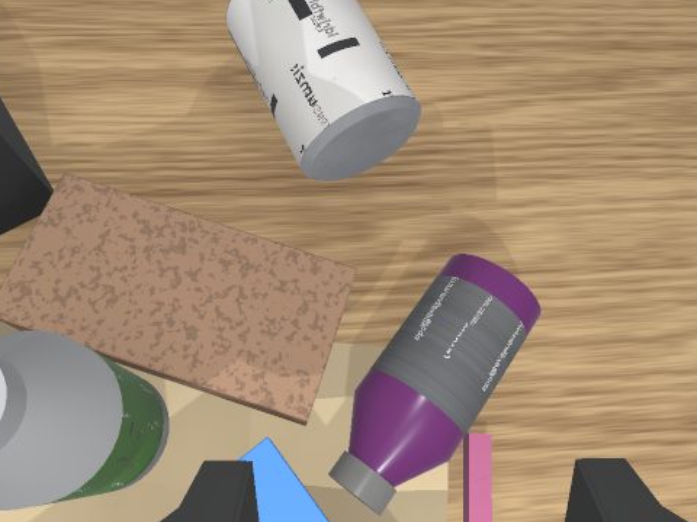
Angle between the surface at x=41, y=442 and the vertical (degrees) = 28
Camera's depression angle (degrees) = 71
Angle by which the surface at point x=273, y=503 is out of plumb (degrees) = 90
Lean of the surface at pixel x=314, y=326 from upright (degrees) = 90
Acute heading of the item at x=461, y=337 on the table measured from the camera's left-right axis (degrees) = 54
